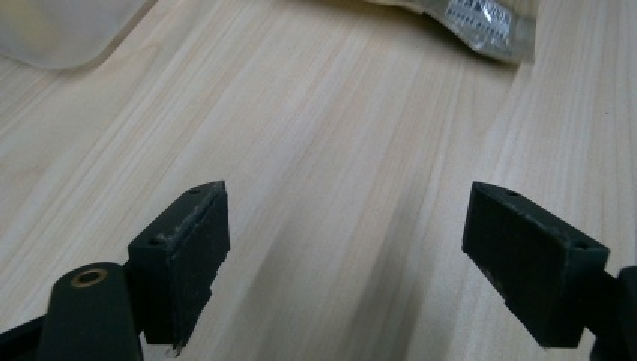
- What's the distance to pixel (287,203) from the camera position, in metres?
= 0.136
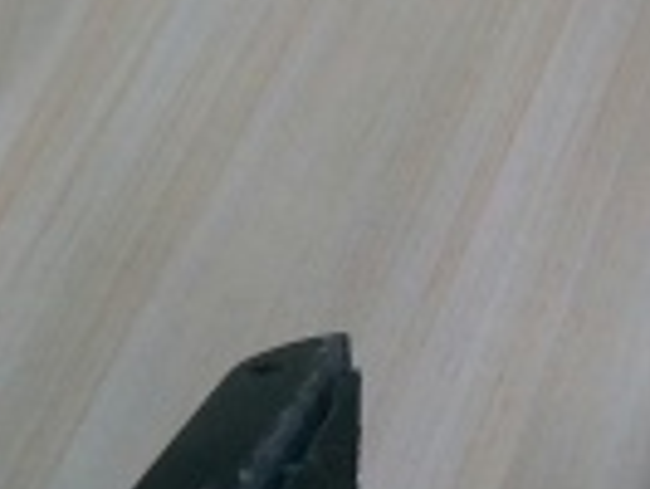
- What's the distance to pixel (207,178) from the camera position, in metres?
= 0.172
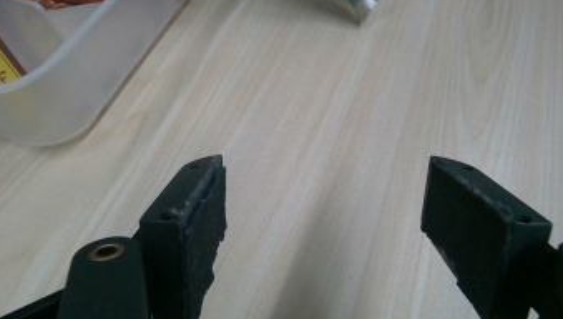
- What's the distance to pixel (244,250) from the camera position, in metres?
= 0.157
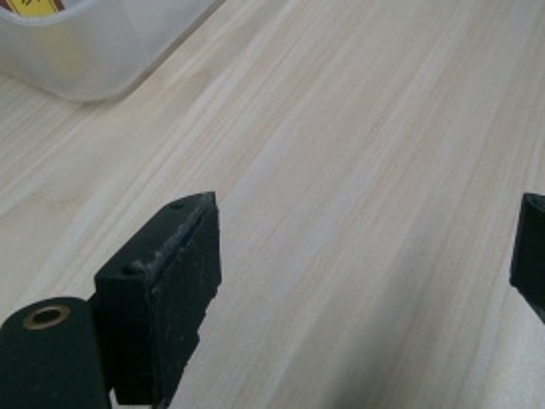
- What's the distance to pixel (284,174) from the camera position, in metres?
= 0.178
